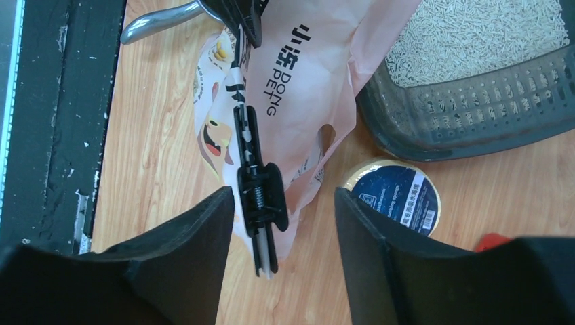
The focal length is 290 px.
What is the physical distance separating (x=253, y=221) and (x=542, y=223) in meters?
0.368

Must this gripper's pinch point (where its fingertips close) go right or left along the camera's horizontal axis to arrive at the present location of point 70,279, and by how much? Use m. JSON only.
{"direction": "left", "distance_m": 0.026}

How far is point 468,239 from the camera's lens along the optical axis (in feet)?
1.127

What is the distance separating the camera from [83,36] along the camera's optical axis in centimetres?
34.9

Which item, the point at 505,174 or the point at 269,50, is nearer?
the point at 269,50

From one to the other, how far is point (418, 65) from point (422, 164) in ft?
0.373

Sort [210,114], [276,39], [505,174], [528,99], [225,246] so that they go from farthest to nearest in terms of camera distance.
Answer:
[505,174], [528,99], [210,114], [276,39], [225,246]

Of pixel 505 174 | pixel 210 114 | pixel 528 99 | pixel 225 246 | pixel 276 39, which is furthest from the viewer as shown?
pixel 505 174

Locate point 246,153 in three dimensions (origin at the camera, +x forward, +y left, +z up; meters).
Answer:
(0.161, 0.021, 0.004)

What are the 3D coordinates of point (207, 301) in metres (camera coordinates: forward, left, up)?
(0.101, 0.027, -0.049)

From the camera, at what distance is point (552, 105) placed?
25.7cm

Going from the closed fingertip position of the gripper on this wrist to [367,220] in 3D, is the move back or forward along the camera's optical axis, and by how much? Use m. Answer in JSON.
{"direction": "back", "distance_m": 0.051}

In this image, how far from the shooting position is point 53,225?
370mm

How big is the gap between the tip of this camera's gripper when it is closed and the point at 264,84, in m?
0.090

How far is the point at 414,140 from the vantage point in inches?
10.38

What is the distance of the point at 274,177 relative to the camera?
6.30 inches

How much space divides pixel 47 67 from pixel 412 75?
17.12 inches

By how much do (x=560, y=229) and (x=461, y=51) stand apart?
238 mm

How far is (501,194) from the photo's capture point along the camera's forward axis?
337 millimetres

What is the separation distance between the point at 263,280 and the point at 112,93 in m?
0.298

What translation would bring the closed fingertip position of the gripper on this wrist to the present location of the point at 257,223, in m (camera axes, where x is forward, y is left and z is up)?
(0.011, 0.009, -0.017)

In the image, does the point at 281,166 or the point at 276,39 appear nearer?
the point at 276,39

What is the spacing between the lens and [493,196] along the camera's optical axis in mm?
338

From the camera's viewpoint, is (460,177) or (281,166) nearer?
(281,166)

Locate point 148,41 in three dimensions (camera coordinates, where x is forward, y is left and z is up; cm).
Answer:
(34.8, 16.3, 14.4)

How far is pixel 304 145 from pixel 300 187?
3.7 cm

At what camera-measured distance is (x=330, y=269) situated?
0.357 metres
